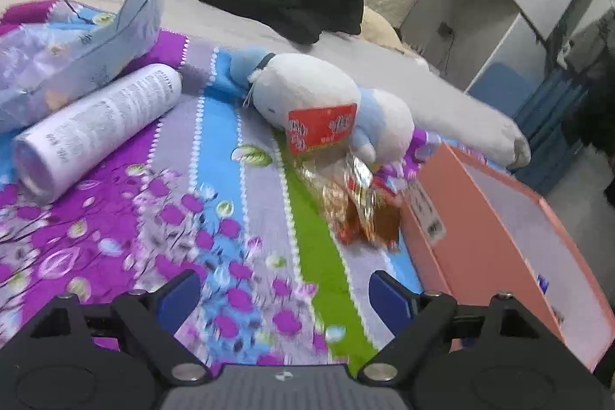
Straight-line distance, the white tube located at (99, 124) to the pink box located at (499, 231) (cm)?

36.3 cm

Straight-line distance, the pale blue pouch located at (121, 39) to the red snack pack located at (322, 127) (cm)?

22.4 cm

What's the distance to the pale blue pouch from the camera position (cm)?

21.7 cm

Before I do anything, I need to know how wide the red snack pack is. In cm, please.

4.7 cm

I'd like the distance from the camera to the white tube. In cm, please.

22.5 cm

